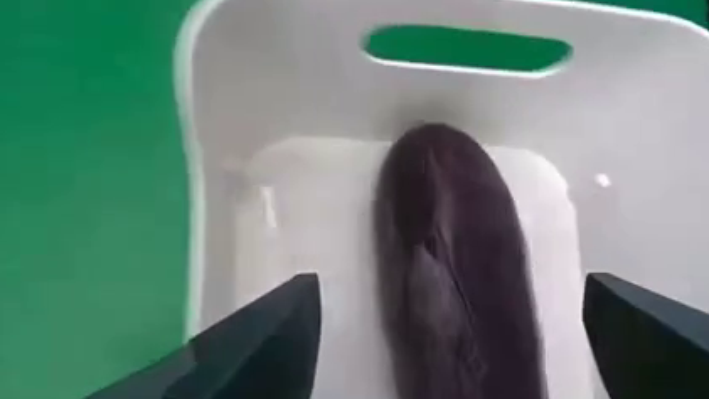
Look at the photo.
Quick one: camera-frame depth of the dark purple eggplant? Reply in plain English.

15.6cm, roughly.

